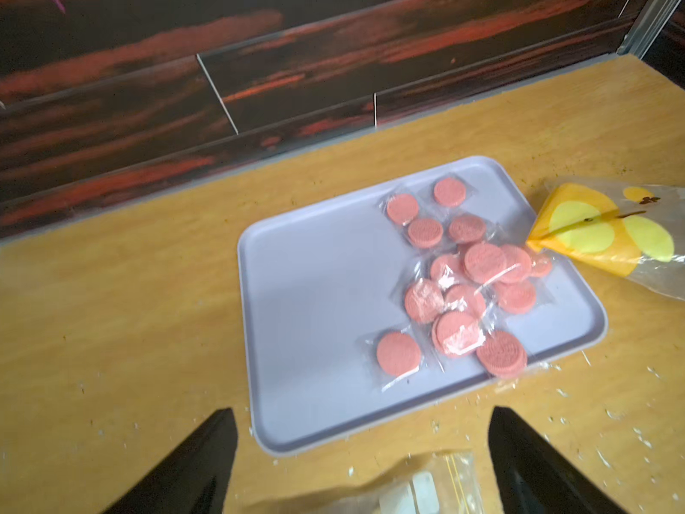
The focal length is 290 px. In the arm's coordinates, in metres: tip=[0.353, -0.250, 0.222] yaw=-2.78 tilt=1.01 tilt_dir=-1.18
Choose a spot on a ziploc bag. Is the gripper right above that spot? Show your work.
Ziploc bag: pixel (673, 238)
Spot straight below the gripper: (368, 438)
Gap right in the image ≈ 0.299 m
Gap up in the image ≈ 0.153 m
Image right, in the arm's axes = (cos(yaw), sin(yaw)) = (cos(-2.78), sin(-2.78)) = (-0.935, -0.354)
Image up, in the arm's axes = (-sin(yaw), cos(yaw)) = (0.354, -0.935)
Move = gap right * image right + gap up * image up = 0.299 * (-0.935, -0.354) + 0.153 * (0.354, -0.935) = (-0.225, -0.249) m
Target = tip + move = (0.353, -0.250) + (-0.225, -0.249) = (0.128, -0.499) m
Length of the move = sqrt((-0.225)^2 + (-0.249)^2) = 0.336 m
Lined up (within 0.02 m)? 0.336 >= 0.02, so no
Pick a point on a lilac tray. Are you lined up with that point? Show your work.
Lilac tray: pixel (322, 258)
Spot straight below the gripper: (368, 438)
Gap right in the image ≈ -0.055 m
Gap up in the image ≈ 0.189 m
Image right, in the arm's axes = (cos(yaw), sin(yaw)) = (cos(-2.78), sin(-2.78)) = (-0.935, -0.354)
Image up, in the arm's axes = (-sin(yaw), cos(yaw)) = (0.354, -0.935)
Move = gap right * image right + gap up * image up = -0.055 * (-0.935, -0.354) + 0.189 * (0.354, -0.935) = (0.118, -0.157) m
Target = tip + move = (0.353, -0.250) + (0.118, -0.157) = (0.471, -0.407) m
Length of the move = sqrt(0.118^2 + (-0.157)^2) = 0.196 m
Lined up (within 0.02 m)? 0.196 >= 0.02, so no
